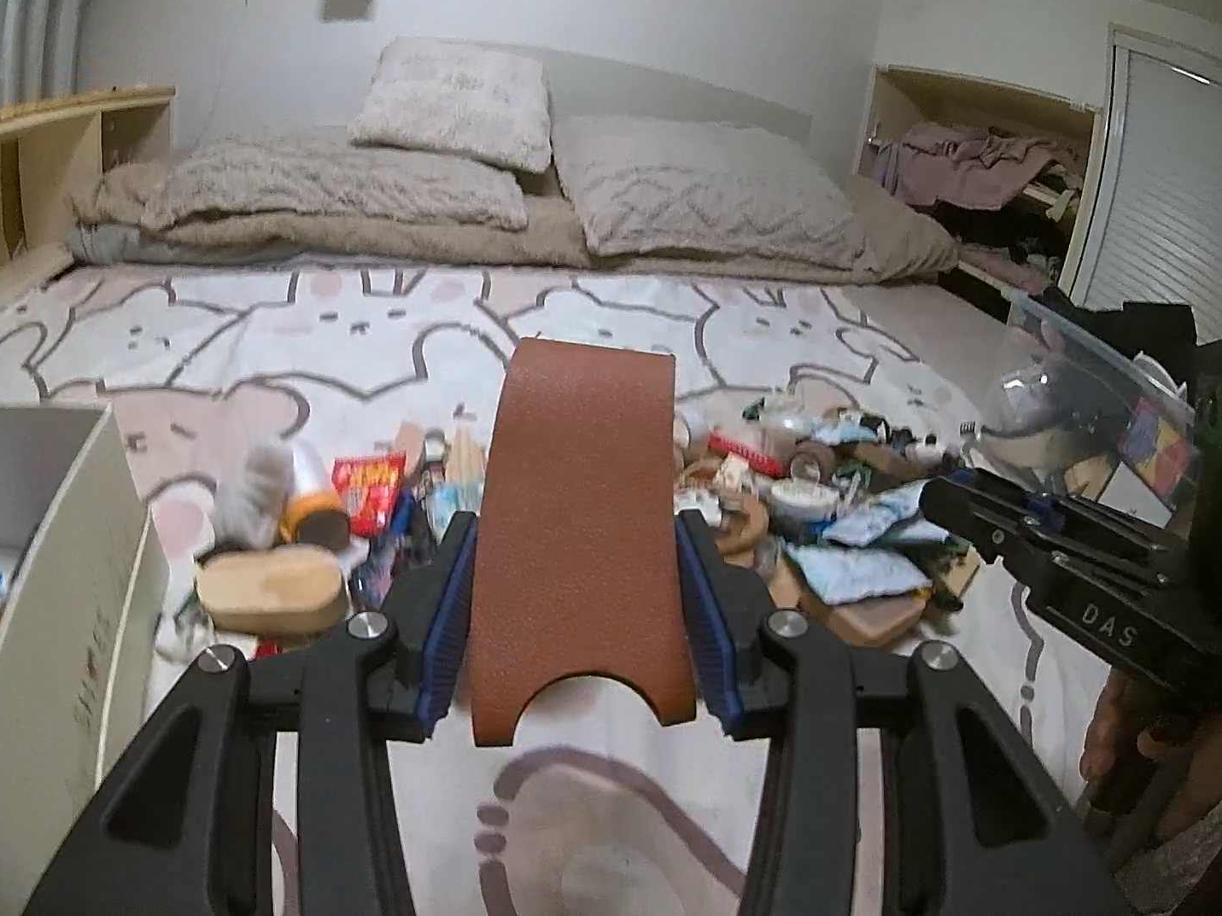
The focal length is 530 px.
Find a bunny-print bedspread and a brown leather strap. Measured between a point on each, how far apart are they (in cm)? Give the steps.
Bunny-print bedspread: pixel (608, 813), depth ≈ 17.9 cm
Brown leather strap: pixel (575, 574), depth ≈ 10.4 cm
Difference in the image plane ≈ 15.1 cm
Depth difference = 17.9 − 10.4 = 7.5 cm
Distance = √(difference in the image plane² + depth difference²) = √(15.1² + 7.5²) = 16.9 cm
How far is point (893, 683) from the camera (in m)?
0.064
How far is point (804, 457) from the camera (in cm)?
41.2
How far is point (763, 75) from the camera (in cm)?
119.1
